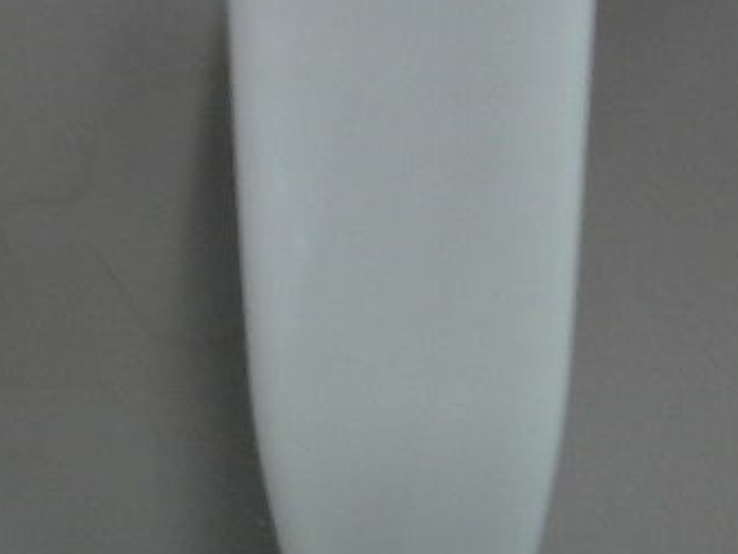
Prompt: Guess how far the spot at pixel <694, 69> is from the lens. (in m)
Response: approximately 0.242 m

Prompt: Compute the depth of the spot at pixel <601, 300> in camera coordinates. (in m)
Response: approximately 0.255 m

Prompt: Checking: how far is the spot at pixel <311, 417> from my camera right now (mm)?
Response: approximately 161 mm

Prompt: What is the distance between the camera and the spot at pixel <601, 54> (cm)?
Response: approximately 24.1 cm

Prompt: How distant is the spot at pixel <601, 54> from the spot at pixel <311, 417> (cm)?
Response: approximately 12.6 cm

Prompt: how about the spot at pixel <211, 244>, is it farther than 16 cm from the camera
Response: yes

